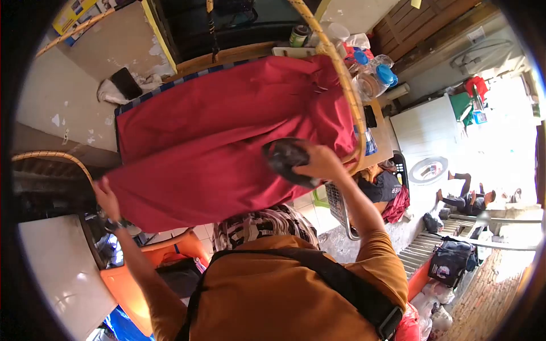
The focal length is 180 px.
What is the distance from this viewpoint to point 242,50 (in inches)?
23.16

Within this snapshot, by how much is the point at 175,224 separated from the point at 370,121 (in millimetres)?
909

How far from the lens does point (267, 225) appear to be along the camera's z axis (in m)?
0.40

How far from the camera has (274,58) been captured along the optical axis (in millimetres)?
613

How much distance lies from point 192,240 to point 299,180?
0.68 metres

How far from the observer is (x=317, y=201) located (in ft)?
4.42

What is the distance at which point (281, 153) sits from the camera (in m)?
0.40

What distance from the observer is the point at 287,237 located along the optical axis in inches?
13.75

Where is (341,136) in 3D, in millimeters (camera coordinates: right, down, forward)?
(220, -103, 597)

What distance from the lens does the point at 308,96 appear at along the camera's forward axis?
0.61 meters

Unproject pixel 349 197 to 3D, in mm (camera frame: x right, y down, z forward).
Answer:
(149, 70, 356)

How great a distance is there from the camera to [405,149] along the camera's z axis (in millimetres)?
1490

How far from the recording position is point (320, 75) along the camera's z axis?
615 mm

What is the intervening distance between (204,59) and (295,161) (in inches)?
23.17

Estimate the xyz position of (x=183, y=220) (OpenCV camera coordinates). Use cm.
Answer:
(-35.0, 20.2, 54.1)

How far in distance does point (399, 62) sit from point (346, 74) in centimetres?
134.6
